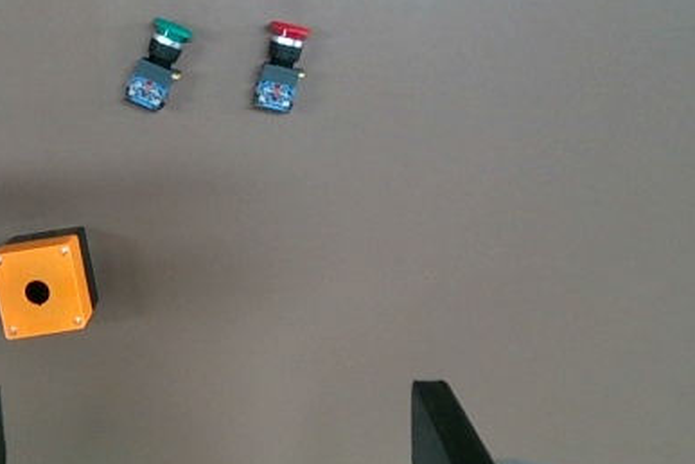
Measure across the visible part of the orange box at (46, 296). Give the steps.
Actual size ~ 8.8 cm
Edges: (35, 235), (53, 332)
Size in the image = sqrt((53 - 35)**2 + (332 - 235)**2) = 99 px
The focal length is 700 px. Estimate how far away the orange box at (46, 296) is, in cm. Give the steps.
Distance = focal length * actual size / size in the image = 700 * 8.8 / 99 = 62.2 cm
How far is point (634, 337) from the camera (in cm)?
69.3
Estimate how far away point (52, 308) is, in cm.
61.1
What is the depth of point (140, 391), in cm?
68.9
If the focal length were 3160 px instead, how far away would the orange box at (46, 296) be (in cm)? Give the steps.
Distance = focal length * actual size / size in the image = 3160 * 8.8 / 99 = 280.9 cm
